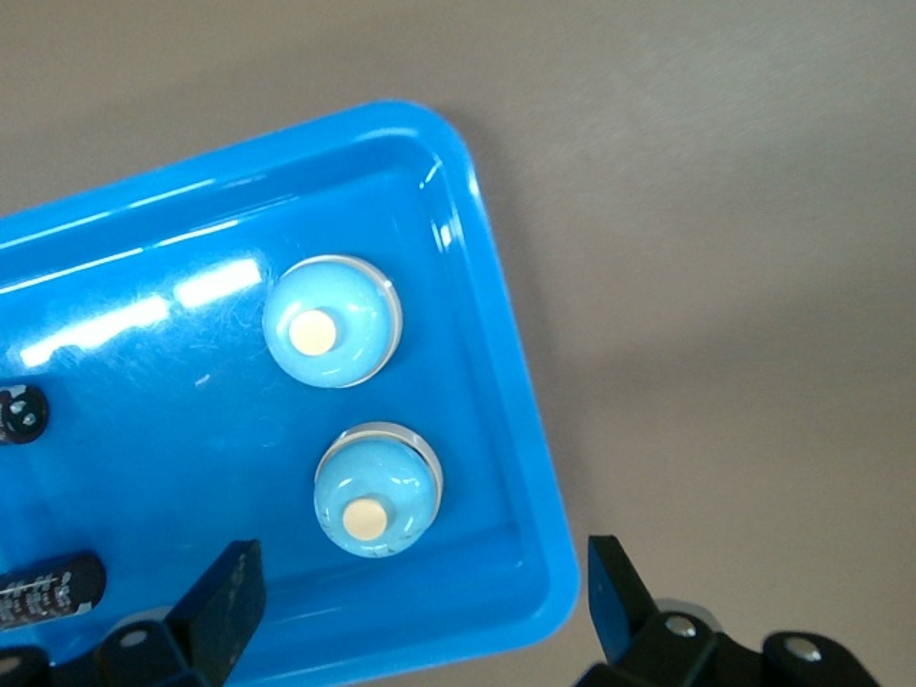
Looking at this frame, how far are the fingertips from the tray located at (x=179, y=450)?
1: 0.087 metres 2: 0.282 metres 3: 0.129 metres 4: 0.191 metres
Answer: 4
